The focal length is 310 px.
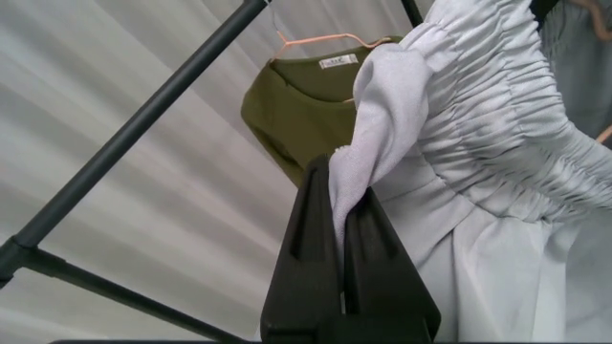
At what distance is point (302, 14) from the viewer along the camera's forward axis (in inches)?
43.87

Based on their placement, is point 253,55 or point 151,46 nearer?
point 151,46

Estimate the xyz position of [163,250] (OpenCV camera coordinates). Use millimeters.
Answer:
(-507, 276, 1098)

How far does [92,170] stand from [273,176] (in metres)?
0.856

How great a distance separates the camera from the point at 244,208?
1203 millimetres

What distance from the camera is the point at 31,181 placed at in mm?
820

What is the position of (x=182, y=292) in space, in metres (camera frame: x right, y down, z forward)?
(-0.470, 0.453, 1.168)

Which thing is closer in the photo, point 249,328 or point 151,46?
point 151,46

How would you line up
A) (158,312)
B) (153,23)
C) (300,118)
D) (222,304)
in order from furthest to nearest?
(222,304), (153,23), (300,118), (158,312)

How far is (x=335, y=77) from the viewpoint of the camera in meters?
0.523

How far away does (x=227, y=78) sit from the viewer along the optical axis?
103.4cm

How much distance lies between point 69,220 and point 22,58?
1.482ft

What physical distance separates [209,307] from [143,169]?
632mm

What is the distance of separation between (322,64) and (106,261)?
3.136ft

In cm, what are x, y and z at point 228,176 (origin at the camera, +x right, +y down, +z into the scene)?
(-28.5, 0.9, 113.5)

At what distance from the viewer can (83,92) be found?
0.824m

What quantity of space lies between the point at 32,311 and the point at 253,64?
3.383ft

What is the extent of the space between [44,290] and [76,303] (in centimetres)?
10.1

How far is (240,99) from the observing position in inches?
42.24

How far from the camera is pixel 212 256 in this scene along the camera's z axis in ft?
3.948

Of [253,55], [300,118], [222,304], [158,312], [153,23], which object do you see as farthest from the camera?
[222,304]

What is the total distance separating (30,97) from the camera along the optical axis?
0.769 m

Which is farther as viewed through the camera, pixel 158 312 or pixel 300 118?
pixel 300 118
